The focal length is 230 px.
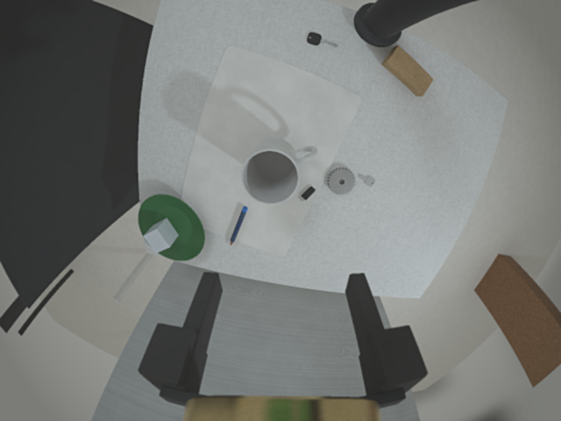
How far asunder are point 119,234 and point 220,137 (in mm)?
1783

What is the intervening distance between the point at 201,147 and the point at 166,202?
0.480 ft

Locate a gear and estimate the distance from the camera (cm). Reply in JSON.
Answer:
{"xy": [338, 176], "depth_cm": 41.9}

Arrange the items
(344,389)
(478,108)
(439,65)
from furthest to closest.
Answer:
1. (344,389)
2. (478,108)
3. (439,65)

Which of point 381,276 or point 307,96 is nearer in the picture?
point 307,96

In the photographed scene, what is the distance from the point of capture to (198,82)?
35.4 cm

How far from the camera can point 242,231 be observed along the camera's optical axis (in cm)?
48.8

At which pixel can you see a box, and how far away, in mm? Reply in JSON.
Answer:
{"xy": [408, 71], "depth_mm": 304}

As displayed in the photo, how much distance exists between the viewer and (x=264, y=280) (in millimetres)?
552

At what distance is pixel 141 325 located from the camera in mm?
512

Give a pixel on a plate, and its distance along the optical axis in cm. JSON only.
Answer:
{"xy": [179, 222], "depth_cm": 48.0}

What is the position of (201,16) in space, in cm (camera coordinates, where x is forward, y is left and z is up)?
(29.2, 14.8, 36.1)

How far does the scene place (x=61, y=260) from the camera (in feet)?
1.23

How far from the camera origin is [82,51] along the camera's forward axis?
28.0 centimetres

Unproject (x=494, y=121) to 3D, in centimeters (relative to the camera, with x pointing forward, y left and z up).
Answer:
(34.1, -51.9, 21.6)

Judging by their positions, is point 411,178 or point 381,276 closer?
point 411,178

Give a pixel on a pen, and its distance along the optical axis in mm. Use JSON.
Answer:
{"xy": [238, 224], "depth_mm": 469}

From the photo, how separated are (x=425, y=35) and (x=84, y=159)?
1.76 m

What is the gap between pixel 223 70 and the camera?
1.127ft

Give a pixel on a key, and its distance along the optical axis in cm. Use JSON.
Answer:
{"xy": [367, 180], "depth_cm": 42.5}

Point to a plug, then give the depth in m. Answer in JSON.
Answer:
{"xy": [307, 194], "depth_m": 0.440}

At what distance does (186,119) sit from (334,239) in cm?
40.0

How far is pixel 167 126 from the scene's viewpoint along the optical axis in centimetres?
39.0
